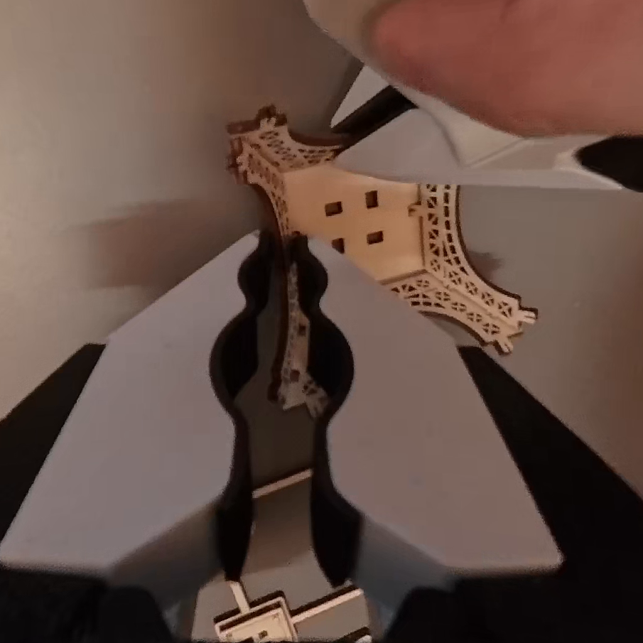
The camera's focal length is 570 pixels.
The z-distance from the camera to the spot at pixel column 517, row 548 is 0.069 meters.
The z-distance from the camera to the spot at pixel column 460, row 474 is 0.077 meters.
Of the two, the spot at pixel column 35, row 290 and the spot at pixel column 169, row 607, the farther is the spot at pixel column 35, row 290.
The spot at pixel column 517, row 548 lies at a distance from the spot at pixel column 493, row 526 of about 0.003 meters.
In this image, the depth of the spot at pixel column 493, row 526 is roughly 0.071 meters.
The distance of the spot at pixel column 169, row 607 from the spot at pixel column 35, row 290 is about 0.093 meters.
